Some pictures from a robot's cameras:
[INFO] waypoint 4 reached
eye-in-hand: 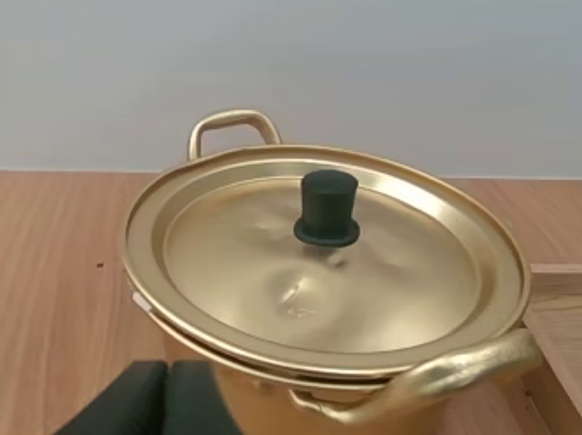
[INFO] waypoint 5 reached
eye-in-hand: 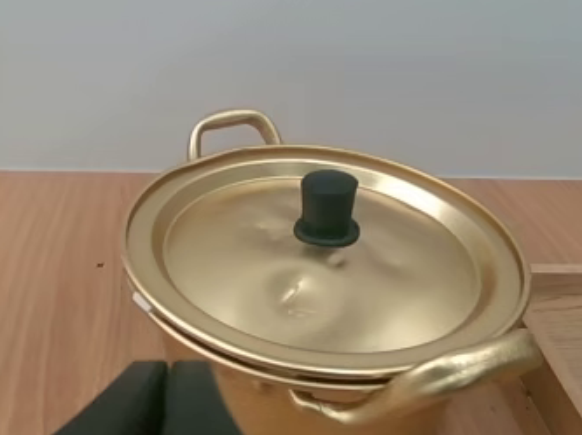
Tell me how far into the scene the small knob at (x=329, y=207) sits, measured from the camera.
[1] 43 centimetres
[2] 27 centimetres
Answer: 2
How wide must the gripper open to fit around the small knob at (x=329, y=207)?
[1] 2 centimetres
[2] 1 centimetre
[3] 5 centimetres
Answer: 1
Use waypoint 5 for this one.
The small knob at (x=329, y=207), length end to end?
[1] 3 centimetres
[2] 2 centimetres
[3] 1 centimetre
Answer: 1
